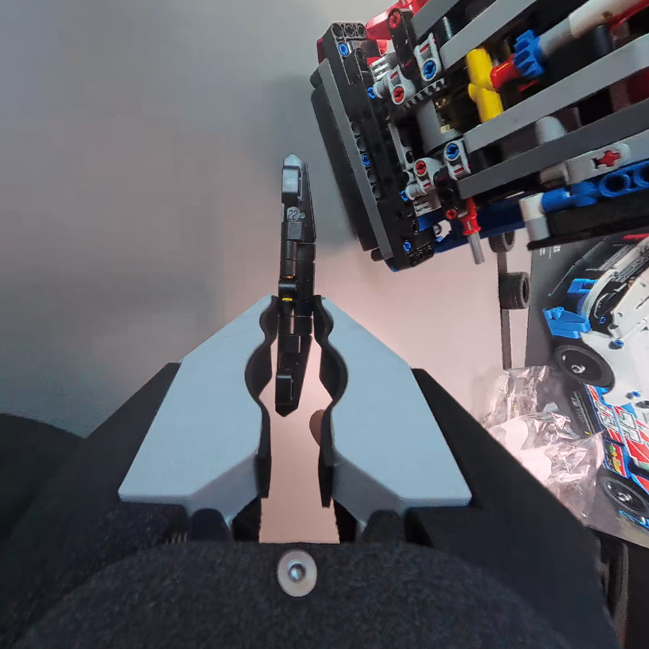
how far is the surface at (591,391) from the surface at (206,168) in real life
about 502 mm
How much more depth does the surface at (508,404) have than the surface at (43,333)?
about 307 mm
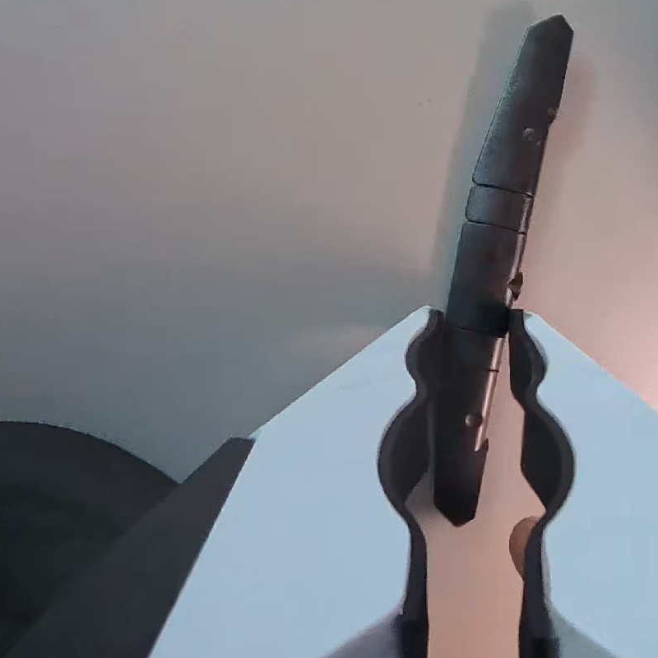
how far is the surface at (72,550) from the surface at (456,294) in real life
about 92 mm
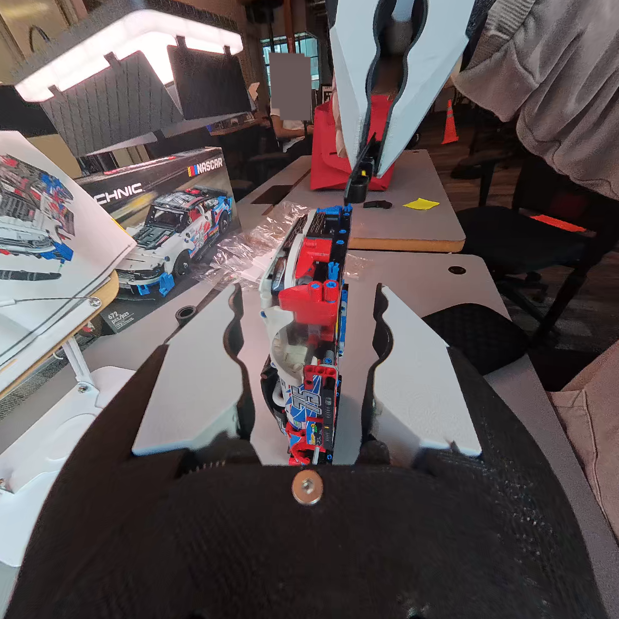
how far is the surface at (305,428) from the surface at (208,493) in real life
about 185 mm
